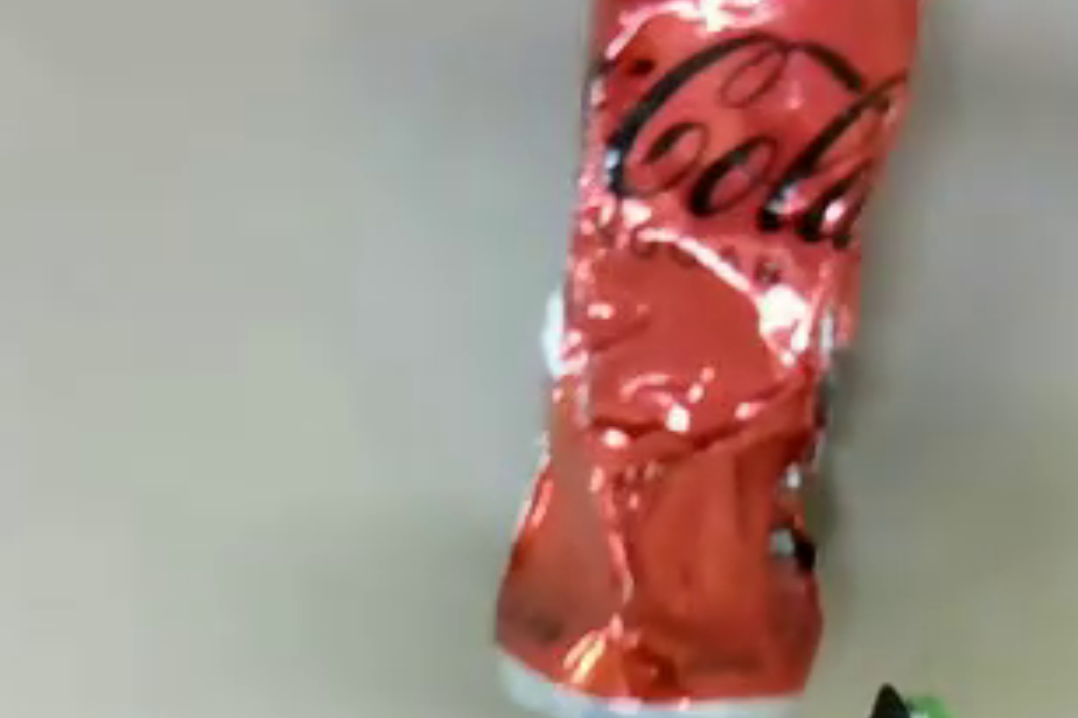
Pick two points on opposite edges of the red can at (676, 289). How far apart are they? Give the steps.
Physical size: about 4.2 cm
Edges: (567, 273), (851, 317)
Apparent size = sqrt((851 - 567)^2 + (317 - 273)^2) = 287 px
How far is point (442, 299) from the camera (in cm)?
23.2
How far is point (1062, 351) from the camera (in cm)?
19.9
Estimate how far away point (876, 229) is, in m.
0.206
